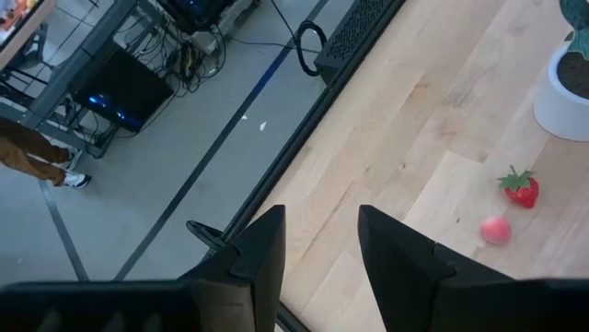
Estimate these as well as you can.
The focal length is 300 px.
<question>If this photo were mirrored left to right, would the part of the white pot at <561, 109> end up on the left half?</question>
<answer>yes</answer>
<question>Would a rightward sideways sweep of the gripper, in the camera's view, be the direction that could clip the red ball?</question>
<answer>yes</answer>
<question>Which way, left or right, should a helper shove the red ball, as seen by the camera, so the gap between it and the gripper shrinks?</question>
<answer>left</answer>
